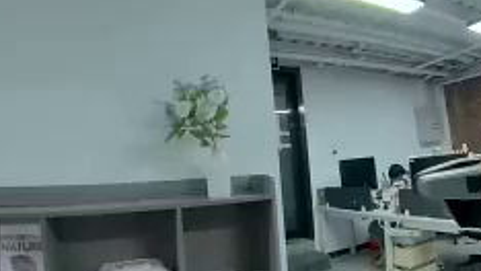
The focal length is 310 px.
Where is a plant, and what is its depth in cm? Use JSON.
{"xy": [198, 109], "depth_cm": 73.5}
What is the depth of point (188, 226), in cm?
84.0
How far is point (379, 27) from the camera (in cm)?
358.9
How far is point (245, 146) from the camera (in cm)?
94.8
